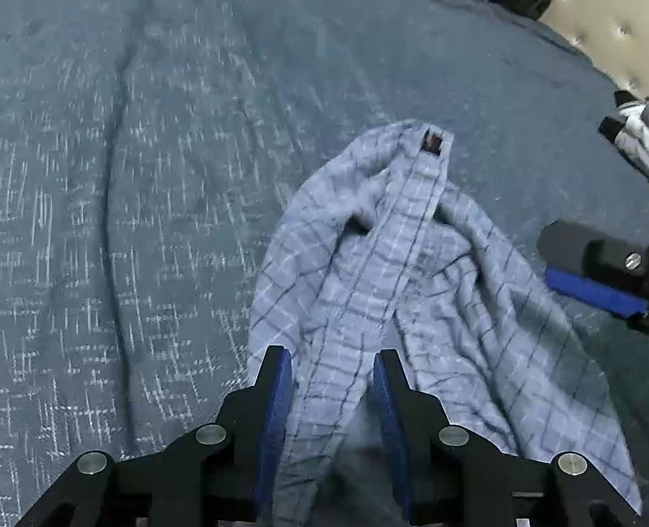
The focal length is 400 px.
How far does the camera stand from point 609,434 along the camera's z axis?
0.132 m

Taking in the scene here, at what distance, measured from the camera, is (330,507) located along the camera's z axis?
0.116 meters

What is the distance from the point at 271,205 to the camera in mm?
203

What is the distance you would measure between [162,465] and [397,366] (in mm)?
68

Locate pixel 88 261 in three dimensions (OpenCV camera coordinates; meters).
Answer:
(-0.100, 0.000, 0.151)

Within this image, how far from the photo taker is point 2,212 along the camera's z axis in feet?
0.481

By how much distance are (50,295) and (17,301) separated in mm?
15

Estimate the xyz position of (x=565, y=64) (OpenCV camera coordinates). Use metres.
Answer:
(0.499, -0.412, 0.659)

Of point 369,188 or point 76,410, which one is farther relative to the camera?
point 369,188

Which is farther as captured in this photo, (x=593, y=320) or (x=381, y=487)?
(x=593, y=320)

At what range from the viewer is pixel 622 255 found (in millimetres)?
119

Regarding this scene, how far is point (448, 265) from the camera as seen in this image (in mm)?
178

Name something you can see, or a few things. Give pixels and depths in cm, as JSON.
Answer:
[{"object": "blue-grey bedspread", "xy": [37, 199], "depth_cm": 15.7}, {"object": "crumpled light-blue plaid garment", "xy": [414, 264], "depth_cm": 16.6}]

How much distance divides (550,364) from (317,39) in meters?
0.351

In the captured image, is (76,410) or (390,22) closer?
(76,410)

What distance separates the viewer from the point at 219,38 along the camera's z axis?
0.307 m

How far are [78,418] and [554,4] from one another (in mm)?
1191

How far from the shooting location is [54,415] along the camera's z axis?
11.4 cm
